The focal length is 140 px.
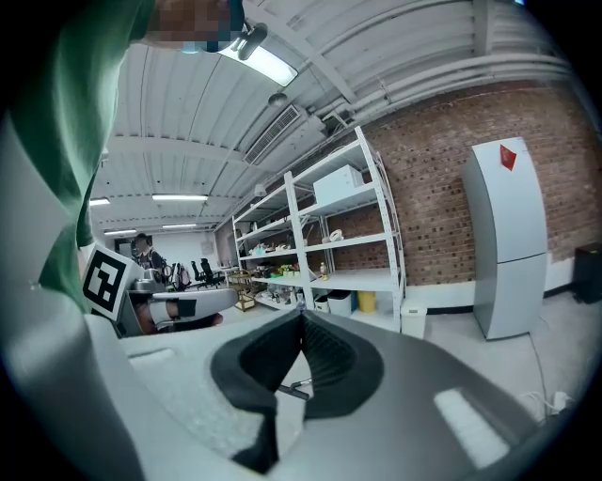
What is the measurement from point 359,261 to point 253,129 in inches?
96.78

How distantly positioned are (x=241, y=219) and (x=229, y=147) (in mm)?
1380

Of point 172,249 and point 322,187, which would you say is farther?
point 172,249

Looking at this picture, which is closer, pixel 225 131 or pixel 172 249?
pixel 225 131

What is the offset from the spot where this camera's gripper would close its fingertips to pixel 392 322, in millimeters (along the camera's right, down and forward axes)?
(844, 709, 979)

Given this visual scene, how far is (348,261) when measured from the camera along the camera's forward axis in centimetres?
193.0

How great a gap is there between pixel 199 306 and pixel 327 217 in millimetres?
2050

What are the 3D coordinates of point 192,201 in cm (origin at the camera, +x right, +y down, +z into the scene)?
(-323.1, -116.3, 345.4)

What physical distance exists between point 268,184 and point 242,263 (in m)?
2.13

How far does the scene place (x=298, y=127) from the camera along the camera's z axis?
1551 millimetres

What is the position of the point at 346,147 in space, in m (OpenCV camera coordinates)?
(0.392, -0.846, 1.106)

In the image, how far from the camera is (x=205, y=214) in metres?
4.81

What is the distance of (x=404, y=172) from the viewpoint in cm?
132.0

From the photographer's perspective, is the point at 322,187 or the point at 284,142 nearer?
the point at 322,187

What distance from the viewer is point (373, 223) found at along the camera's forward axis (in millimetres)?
1646

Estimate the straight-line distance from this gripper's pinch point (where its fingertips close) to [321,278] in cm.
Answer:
165.9

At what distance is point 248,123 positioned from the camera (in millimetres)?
1381

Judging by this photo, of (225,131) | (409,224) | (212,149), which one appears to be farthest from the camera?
(212,149)

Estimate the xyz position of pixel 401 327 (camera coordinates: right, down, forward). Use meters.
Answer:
(0.837, 0.736, 0.955)

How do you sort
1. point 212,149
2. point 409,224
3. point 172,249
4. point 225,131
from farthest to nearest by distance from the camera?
point 172,249 → point 212,149 → point 225,131 → point 409,224

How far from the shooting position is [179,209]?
372.0cm

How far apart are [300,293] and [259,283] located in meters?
1.24

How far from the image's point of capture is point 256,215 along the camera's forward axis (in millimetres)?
2747

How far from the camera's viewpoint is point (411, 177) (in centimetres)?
128.1

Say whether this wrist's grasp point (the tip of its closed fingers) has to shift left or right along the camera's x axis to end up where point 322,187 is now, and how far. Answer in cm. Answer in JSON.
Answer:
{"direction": "right", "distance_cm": 20.5}

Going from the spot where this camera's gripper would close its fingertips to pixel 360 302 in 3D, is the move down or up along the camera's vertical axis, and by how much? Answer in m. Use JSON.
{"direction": "down", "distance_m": 0.612}

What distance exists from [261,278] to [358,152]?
2.27 m
